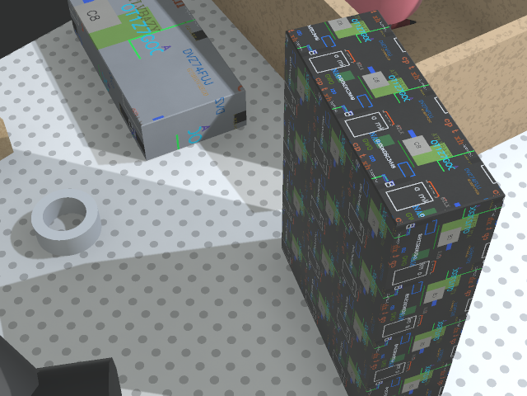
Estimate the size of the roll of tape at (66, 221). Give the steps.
True span ≈ 4.7 cm
Edge pixels: (35, 232), (98, 211)
Span in the image = √((98 − 35)² + (232 − 211)²) = 66 px
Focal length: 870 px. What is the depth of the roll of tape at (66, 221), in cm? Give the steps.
Distance = focal length × true span ÷ span in the image = 870 × 4.7 ÷ 66 = 62.0 cm
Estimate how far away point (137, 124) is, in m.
0.684
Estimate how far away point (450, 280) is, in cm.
45.7
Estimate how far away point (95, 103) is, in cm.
74.8
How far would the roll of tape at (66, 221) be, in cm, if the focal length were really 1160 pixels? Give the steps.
Distance = focal length × true span ÷ span in the image = 1160 × 4.7 ÷ 66 = 82.6 cm
